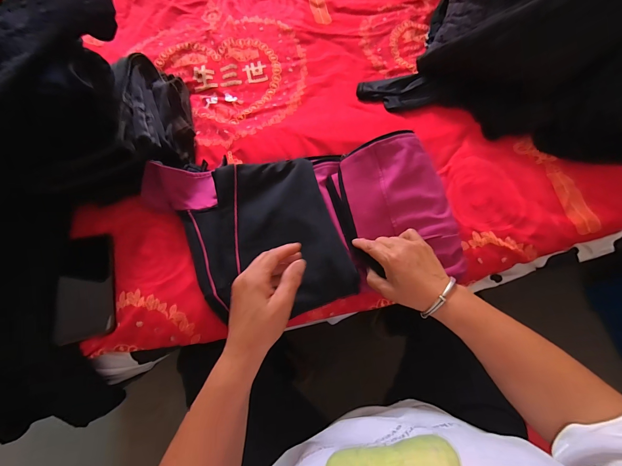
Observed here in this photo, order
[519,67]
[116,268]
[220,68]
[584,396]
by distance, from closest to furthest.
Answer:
[584,396]
[116,268]
[519,67]
[220,68]

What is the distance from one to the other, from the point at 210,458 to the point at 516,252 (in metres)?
0.507

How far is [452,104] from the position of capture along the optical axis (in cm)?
57.5

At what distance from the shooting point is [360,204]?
456mm

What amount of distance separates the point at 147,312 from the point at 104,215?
181 mm

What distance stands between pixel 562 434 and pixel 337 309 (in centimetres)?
27.7

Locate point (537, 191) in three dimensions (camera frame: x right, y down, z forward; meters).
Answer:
(0.386, -0.071, 0.502)

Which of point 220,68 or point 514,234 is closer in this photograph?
point 514,234

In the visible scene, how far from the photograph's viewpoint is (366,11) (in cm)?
75.8

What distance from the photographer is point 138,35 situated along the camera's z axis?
71.6 cm

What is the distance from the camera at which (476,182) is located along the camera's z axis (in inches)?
20.00

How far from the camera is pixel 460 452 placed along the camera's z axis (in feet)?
0.799

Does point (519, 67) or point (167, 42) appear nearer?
point (519, 67)

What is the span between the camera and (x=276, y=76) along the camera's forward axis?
0.673 metres

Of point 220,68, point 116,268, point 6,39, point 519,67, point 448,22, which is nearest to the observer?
point 6,39

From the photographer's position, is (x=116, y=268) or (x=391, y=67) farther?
(x=391, y=67)

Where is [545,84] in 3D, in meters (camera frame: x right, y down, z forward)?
(0.409, -0.259, 0.512)

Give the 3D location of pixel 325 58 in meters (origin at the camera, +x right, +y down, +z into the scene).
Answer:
(0.034, -0.410, 0.688)

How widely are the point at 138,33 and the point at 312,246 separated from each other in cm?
72.4

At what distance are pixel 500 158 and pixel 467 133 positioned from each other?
0.250ft

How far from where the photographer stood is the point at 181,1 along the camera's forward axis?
0.754 metres

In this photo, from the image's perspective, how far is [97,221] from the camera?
48.0 centimetres

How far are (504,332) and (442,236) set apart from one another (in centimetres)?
15.7
